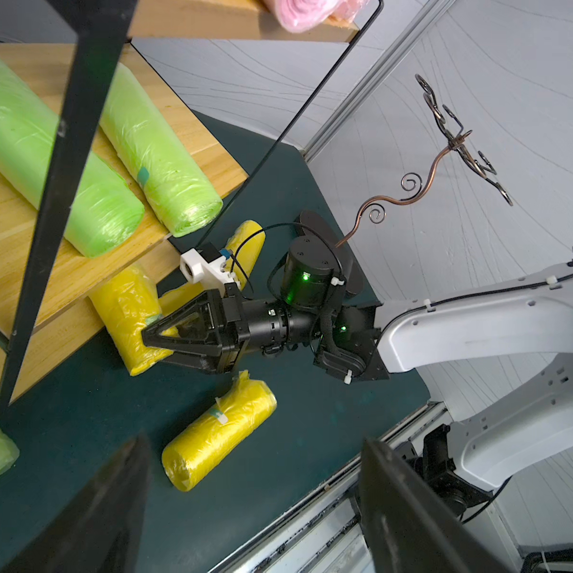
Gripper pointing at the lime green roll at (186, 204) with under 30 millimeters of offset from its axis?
No

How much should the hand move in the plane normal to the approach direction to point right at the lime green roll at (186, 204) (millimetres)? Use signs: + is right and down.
[-55, -21]

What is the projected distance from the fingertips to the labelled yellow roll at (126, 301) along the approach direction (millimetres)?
230

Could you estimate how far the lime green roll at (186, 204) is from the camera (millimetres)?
254

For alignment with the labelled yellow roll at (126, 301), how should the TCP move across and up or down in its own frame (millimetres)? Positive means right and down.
[-138, 87]

